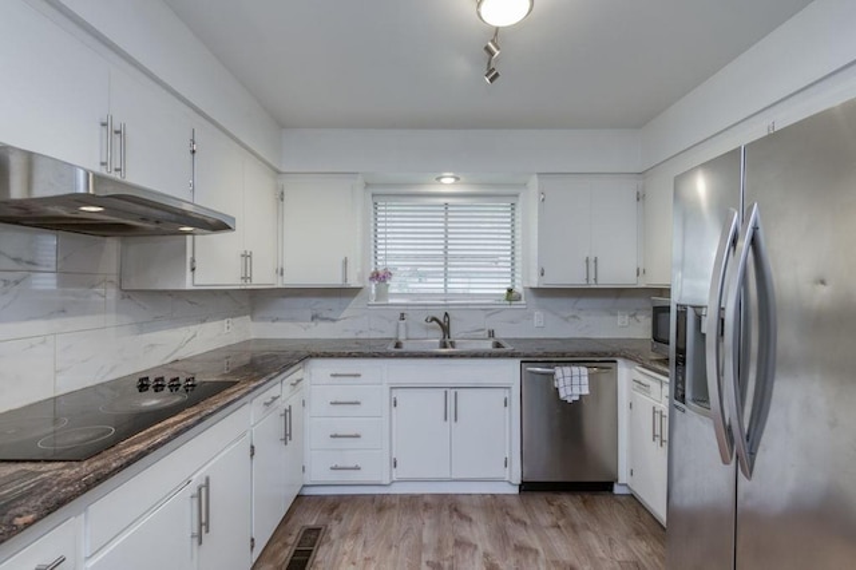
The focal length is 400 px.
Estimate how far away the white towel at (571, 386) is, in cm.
249.0
